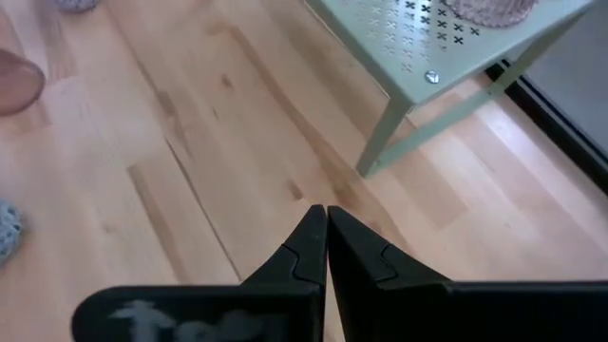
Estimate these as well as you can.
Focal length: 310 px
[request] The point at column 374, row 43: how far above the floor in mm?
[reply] Its height is 135 mm.
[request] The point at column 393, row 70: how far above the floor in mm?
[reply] Its height is 135 mm.
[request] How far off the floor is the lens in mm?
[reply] It's 279 mm up.
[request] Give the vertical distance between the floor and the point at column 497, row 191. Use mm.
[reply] Its height is 0 mm.
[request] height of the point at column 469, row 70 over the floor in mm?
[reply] Its height is 134 mm.
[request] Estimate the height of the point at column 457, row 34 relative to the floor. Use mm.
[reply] Its height is 135 mm.
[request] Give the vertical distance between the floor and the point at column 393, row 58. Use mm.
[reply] Its height is 135 mm.
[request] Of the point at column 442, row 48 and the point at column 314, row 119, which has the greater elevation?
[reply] It's the point at column 442, row 48.
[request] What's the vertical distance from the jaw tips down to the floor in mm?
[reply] The drop is 173 mm.
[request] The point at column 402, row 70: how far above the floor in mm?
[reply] Its height is 135 mm.
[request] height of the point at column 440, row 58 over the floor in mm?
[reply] It's 135 mm up.
